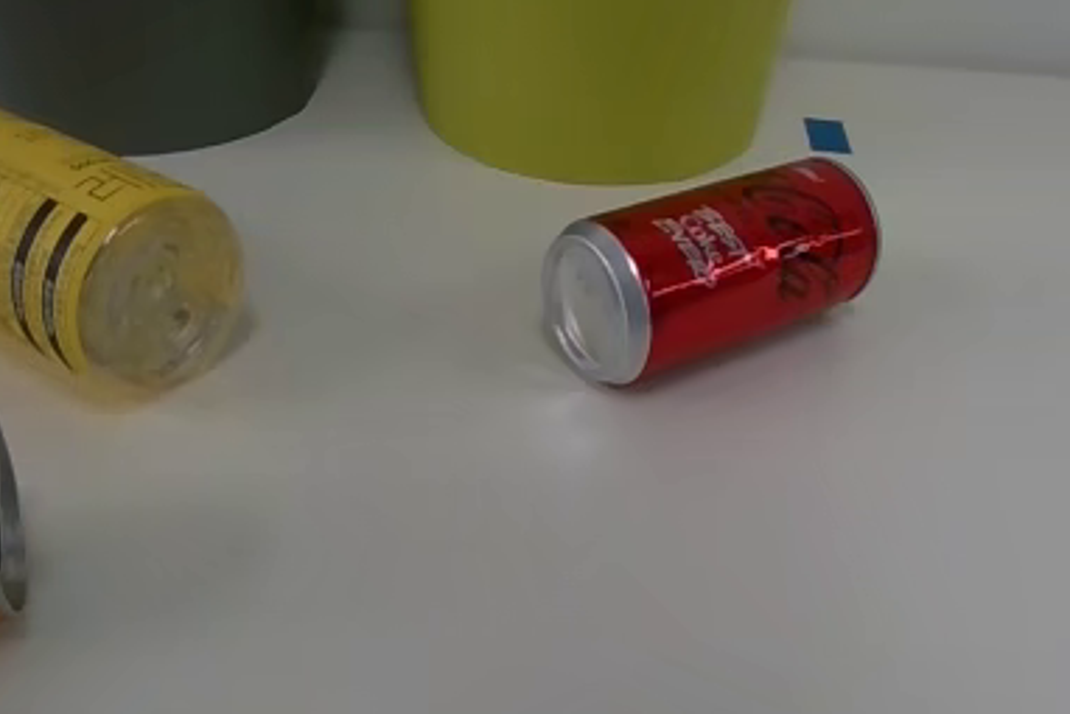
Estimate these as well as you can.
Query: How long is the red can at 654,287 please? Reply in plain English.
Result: Somewhere around 0.114 m.
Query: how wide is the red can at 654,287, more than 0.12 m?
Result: no
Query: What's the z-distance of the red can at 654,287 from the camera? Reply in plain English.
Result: It's about 0.320 m away.
